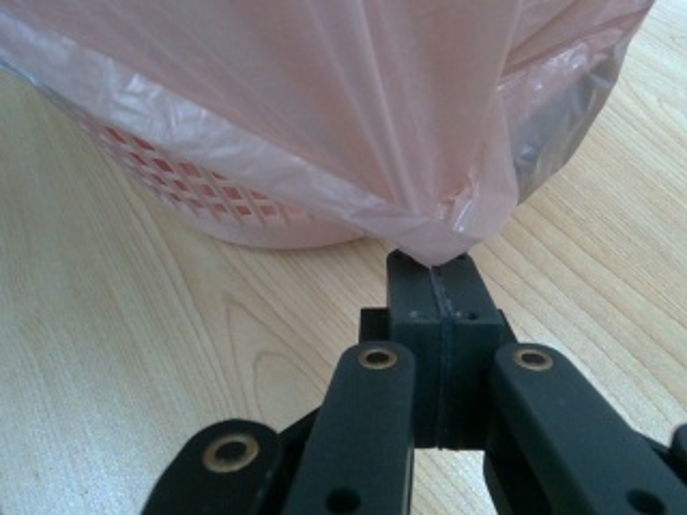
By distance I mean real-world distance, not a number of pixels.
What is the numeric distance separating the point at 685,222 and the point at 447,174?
15.7cm

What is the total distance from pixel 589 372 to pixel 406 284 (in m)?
0.11

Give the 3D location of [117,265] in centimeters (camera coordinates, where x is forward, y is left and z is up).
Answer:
(21.7, 10.0, -0.3)

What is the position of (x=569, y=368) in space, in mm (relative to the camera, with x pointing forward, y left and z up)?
(66, -33, -16)

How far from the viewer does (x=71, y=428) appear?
0.596ft

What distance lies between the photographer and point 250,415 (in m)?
0.17

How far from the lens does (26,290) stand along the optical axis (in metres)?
0.22

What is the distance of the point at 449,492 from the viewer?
0.15 metres

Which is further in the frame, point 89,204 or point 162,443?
point 89,204

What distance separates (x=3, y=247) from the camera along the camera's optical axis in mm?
232

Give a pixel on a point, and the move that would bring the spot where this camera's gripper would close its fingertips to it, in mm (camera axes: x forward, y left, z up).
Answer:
(436,243), offset (-13, -1, 9)

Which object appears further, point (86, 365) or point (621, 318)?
point (86, 365)

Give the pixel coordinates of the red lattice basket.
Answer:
[211,198]

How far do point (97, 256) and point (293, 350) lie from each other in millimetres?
105

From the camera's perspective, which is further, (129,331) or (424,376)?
(129,331)

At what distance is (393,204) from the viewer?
9.6 cm

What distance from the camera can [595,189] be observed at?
0.20m

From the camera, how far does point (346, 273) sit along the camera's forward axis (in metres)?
0.20

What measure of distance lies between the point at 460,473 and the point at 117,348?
0.463 feet
